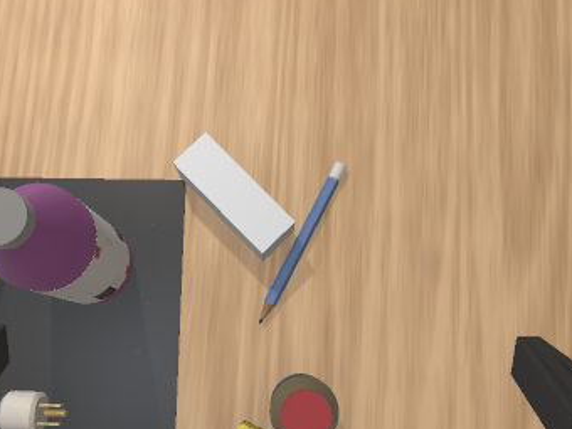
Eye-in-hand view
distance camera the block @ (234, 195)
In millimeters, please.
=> 489 millimeters.
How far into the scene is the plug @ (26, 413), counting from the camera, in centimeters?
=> 46.1 centimeters.
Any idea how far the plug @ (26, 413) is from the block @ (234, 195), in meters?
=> 0.209 meters.
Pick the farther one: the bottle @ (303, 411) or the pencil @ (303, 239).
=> The pencil.
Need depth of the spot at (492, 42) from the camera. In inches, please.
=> 22.1 inches.
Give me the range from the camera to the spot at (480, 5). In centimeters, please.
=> 56.8 centimeters.
